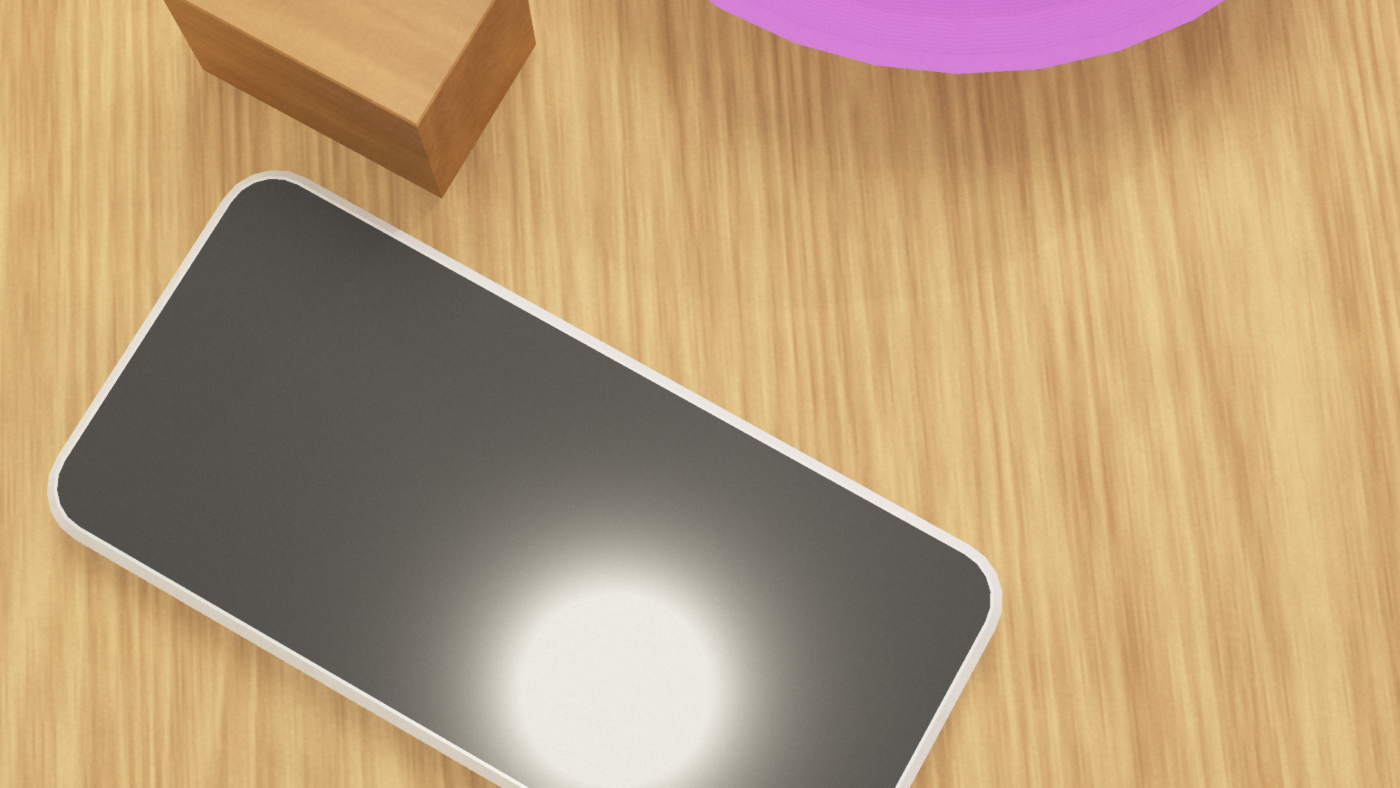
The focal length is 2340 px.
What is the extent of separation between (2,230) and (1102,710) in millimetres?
197

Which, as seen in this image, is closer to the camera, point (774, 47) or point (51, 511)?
point (51, 511)

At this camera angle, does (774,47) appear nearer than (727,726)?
No

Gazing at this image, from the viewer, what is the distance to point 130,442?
1.228 feet

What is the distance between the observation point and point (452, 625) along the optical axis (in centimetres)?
36.8

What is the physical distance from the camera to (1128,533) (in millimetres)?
379

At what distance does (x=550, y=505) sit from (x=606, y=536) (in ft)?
0.034

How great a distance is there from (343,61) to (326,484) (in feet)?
0.220

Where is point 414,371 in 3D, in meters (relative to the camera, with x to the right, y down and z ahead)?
(-0.046, -0.004, 0.377)

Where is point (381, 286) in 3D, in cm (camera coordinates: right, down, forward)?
(-5.2, -1.7, 38.0)

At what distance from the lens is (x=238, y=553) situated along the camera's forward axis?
1.214 ft

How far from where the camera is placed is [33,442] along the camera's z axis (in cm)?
38.3

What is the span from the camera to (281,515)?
372mm

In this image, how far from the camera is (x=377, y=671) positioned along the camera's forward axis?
36.6 centimetres

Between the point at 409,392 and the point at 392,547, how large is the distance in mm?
25

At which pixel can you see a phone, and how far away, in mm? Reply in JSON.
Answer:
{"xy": [509, 523], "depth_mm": 371}

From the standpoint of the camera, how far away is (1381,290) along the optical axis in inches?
15.30
